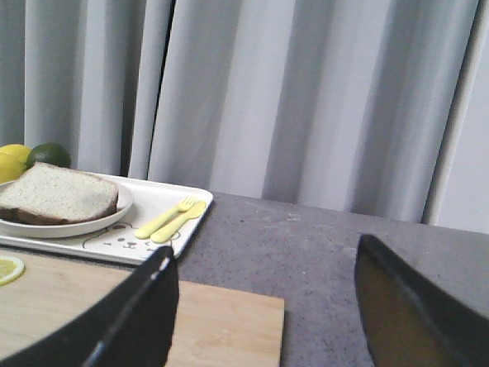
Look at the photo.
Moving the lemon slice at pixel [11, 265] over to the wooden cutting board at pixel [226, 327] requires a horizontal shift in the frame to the right.
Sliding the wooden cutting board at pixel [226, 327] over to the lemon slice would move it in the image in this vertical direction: up.
